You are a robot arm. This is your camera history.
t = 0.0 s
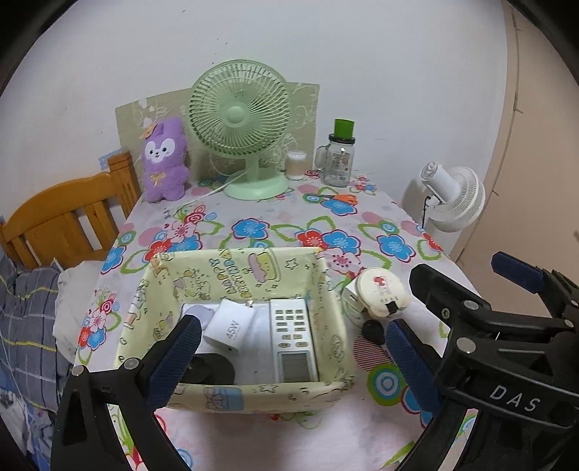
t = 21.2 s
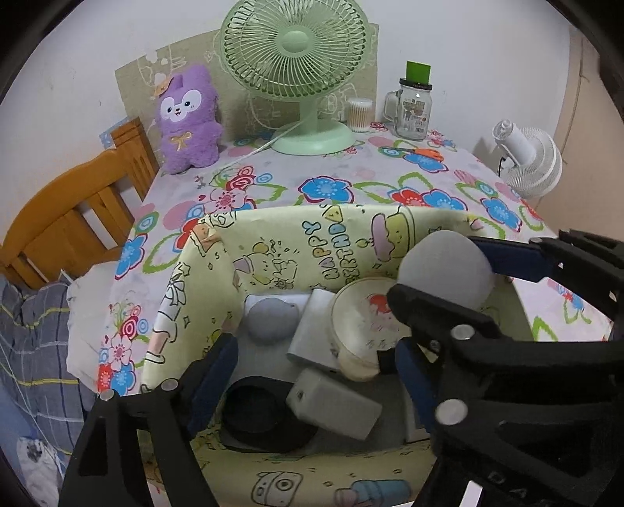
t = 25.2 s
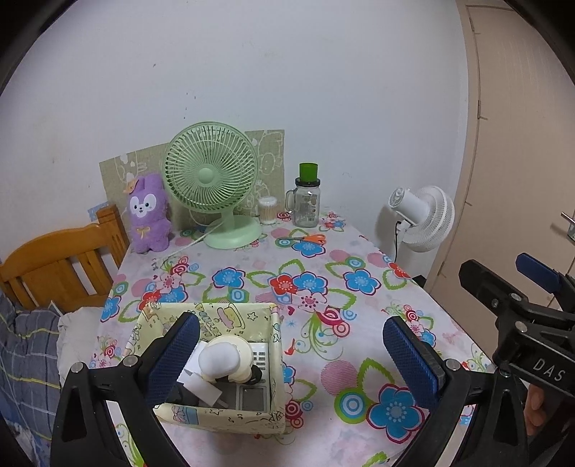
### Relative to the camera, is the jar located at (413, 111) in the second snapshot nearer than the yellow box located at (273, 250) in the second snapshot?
no

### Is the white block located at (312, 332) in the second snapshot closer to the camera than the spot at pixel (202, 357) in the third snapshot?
yes

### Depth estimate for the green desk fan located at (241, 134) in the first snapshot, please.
approx. 37 centimetres

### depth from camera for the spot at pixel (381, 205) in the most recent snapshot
approx. 90 centimetres

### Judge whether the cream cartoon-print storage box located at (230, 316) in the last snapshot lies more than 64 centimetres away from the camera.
no

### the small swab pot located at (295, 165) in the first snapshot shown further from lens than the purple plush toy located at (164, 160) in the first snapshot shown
yes

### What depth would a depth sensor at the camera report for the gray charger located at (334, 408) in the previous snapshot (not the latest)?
approx. 12 centimetres

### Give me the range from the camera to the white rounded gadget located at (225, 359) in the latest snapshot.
approx. 25 centimetres

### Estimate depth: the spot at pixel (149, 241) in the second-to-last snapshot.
approx. 28 centimetres

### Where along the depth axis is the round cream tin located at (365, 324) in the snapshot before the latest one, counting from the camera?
approx. 15 centimetres

